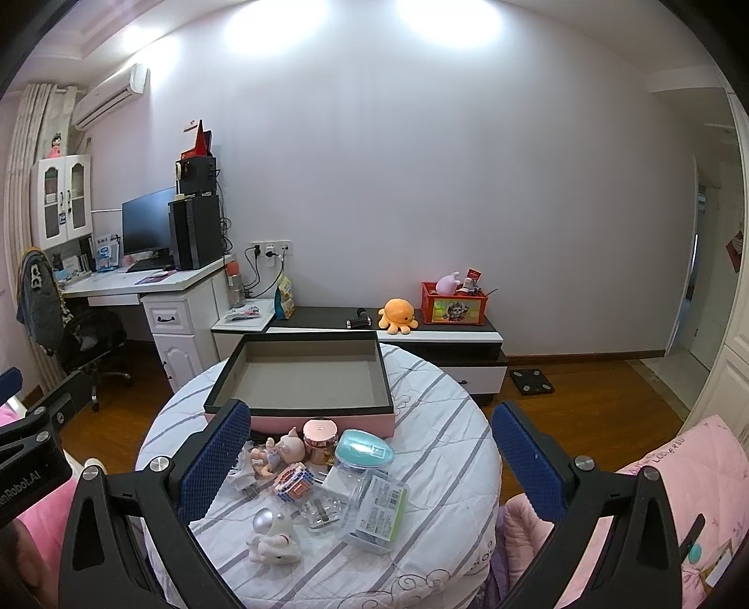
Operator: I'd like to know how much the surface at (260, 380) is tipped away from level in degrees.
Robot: 1 degree
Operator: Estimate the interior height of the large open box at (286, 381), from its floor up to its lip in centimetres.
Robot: 4.9cm
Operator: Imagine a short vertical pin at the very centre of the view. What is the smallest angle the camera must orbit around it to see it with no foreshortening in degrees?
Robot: 21 degrees
